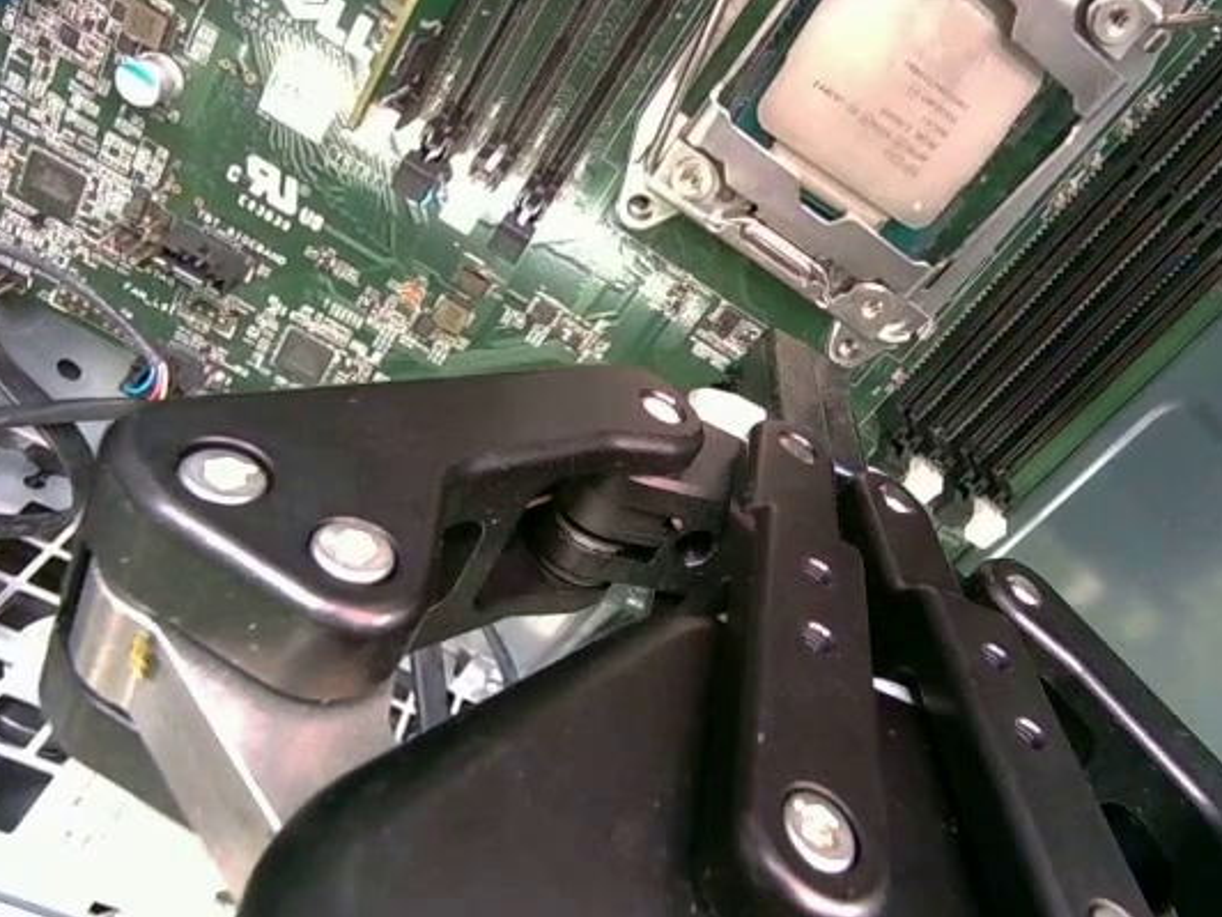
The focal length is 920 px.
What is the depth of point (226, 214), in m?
0.191
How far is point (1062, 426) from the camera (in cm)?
21.4
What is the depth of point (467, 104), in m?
0.174
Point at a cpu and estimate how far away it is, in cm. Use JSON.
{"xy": [917, 99], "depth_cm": 17.1}
